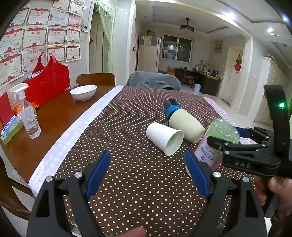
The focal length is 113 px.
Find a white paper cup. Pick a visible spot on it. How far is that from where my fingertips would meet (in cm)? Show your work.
Where the fingertips would meet: pixel (146, 151), depth ≈ 13.1 cm
White paper cup: pixel (164, 138), depth ≈ 26.4 cm
Forward = object depth − fingertip depth = 26.4 − 13.1 = 13.3 cm
Right of the fingertips ≈ 4.2 cm
Down from the fingertips ≈ 0.5 cm
Total distance = √(forward² + right² + down²) = √(13.3² + 4.2² + 0.5²) = 14.0 cm
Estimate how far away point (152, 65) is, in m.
3.52
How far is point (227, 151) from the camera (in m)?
0.11
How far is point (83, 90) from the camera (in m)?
0.61
